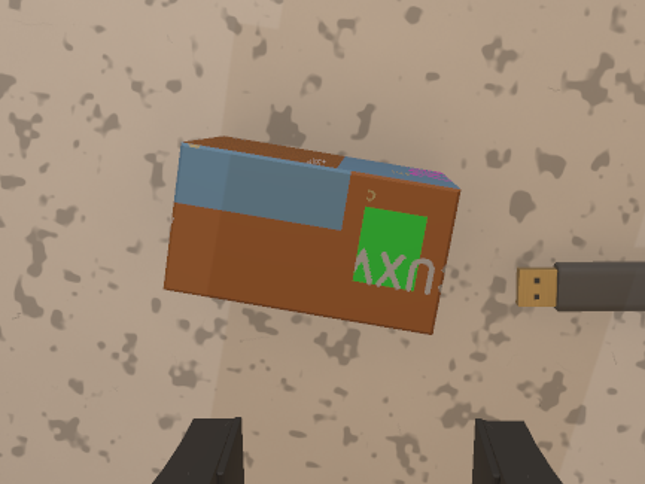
> Give the along-axis distance from the fingertip plane to the plug. (Unit: m) Digits only.
0.114
> The box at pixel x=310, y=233 — how much sideways and how much up or down to line up, in m?
0.012 to the left, 0.019 up
> How far are you from the spot at pixel x=96, y=300? Measure from the fingertips. (Unit: m) Digits only.
0.154
> Gripper aimed at the plug, within 0.04 m? (yes/no)
no
> Report the distance the box lies ahead of the fingertips along the gripper's heading. (Unit: m) Digits only.
0.072
